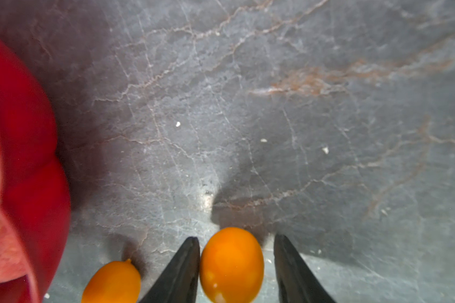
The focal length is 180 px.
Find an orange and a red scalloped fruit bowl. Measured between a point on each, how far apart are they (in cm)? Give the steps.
Orange: pixel (231, 262), depth ≈ 8.1 cm
Red scalloped fruit bowl: pixel (29, 197), depth ≈ 7.8 cm
Gap in the image plane ≈ 9.2 cm
Depth gap = 8.1 - 7.8 = 0.3 cm
Distance = √(gap in the image plane² + depth gap²) = √(9.2² + 0.3²) = 9.2 cm
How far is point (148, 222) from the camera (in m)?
0.119
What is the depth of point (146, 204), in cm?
11.6
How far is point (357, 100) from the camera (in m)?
0.075
